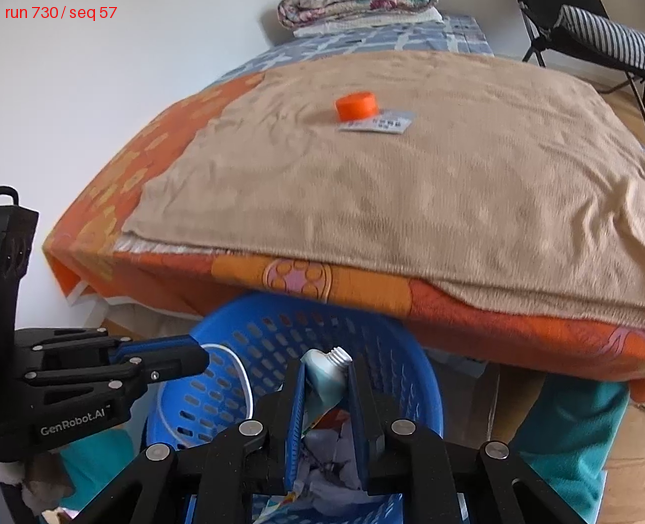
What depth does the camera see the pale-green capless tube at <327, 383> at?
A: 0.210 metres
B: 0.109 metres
B
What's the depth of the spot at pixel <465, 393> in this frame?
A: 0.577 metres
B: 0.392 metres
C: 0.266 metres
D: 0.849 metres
B
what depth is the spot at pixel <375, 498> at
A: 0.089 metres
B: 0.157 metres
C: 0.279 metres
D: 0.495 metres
C
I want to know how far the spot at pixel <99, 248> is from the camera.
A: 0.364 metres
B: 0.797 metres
A
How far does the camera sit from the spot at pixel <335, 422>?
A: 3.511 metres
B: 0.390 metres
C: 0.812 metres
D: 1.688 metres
B
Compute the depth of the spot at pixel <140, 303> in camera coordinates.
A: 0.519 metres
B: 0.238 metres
A
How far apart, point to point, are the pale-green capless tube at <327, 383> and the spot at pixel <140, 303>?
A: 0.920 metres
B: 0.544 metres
B
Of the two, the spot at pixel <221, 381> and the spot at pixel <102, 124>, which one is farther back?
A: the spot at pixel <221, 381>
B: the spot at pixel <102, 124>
B
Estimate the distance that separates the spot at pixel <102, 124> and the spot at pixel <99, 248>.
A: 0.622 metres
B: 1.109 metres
A
